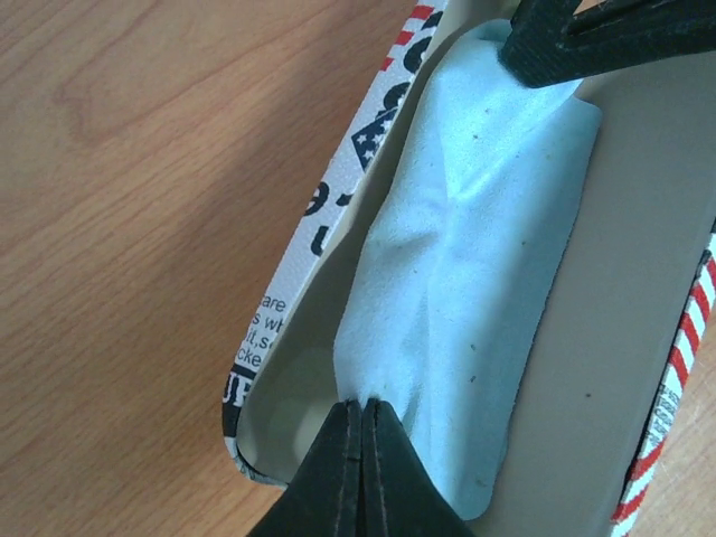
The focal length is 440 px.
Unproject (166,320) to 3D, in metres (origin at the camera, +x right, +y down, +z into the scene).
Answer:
(-0.057, 0.015, 0.133)

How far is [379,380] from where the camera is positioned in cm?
9.8

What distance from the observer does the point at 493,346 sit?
125 millimetres

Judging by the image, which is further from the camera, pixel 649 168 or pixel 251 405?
pixel 649 168

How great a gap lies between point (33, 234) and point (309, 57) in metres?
0.105

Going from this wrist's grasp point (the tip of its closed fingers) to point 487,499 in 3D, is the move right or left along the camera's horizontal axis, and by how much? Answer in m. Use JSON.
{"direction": "right", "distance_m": 0.034}

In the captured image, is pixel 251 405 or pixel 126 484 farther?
pixel 126 484

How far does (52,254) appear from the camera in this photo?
0.435 ft

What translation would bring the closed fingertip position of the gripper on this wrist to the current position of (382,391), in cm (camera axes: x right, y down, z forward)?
(0.5, -0.7, 0.5)

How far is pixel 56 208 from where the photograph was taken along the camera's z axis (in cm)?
13.4

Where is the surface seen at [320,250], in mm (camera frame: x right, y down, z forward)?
(-7, -4, 93)

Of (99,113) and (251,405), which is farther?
(99,113)

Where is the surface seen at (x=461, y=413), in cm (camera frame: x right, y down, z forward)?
(3.0, 4.0, 12.1)

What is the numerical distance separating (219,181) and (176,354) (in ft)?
0.182

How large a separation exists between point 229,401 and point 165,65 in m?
0.116

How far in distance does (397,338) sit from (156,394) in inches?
2.99

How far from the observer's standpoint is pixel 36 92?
0.455 feet

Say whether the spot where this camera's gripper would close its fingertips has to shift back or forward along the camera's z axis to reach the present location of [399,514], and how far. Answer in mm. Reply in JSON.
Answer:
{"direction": "back", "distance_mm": 41}

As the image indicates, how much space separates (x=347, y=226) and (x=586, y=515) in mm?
80

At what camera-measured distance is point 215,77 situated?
145 mm

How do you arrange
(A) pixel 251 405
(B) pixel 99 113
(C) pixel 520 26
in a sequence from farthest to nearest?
1. (B) pixel 99 113
2. (C) pixel 520 26
3. (A) pixel 251 405

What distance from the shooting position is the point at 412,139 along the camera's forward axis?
0.117m

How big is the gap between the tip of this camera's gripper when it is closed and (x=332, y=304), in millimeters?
29

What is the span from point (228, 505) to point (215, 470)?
0.011 meters

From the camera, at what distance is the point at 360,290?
10.5 cm

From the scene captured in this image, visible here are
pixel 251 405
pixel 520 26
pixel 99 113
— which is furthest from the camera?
pixel 99 113

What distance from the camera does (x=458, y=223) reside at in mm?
127
